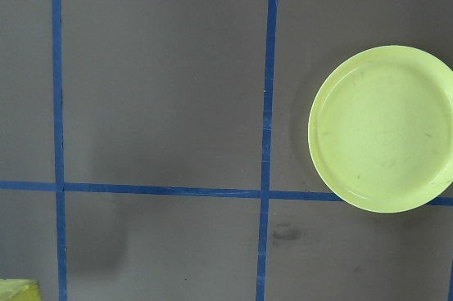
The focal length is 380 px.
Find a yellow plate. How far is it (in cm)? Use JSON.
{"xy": [391, 128], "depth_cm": 43.9}
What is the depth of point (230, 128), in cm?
44.2
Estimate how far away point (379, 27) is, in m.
0.426
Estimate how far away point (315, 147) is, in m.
0.436
